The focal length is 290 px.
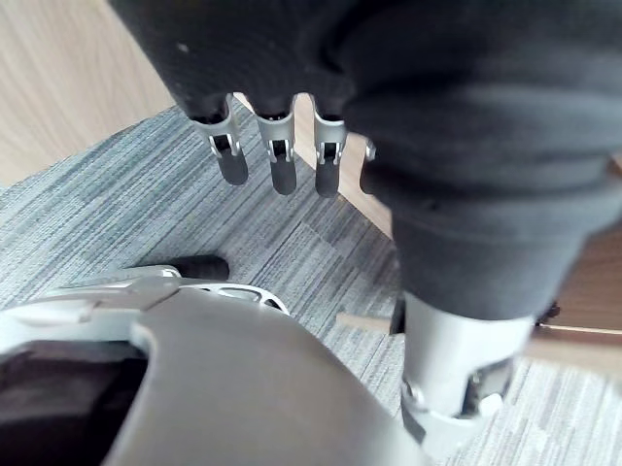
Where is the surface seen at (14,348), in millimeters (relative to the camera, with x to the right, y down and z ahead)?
(-92, 32, 87)

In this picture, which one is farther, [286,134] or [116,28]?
[116,28]

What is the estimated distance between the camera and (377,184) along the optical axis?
2.45 inches

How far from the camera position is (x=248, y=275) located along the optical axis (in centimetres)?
58.7

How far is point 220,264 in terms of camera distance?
0.567 m

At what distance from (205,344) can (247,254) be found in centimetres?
52.6

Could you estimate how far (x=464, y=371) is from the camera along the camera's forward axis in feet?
0.185

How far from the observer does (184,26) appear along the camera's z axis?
0.064 m

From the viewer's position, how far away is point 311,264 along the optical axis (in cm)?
63.6

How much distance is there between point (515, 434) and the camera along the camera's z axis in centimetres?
73.8

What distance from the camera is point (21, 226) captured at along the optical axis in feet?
1.573

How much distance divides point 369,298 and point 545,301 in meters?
0.630

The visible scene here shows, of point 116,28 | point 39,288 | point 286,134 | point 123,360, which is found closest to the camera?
point 123,360

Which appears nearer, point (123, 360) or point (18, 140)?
point (123, 360)

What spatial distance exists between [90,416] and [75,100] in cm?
47.1

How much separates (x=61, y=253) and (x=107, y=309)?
53.2 cm

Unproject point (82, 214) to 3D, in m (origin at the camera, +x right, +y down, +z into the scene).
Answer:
(-0.411, -0.048, 0.510)

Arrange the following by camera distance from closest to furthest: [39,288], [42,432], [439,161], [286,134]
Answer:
[439,161], [42,432], [286,134], [39,288]

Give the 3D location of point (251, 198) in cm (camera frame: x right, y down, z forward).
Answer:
(-14.4, -9.1, 61.7)

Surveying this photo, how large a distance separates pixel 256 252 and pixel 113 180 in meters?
0.286

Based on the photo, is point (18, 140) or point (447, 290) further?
point (18, 140)

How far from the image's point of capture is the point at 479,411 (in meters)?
0.064

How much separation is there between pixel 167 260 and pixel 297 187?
30.0 cm
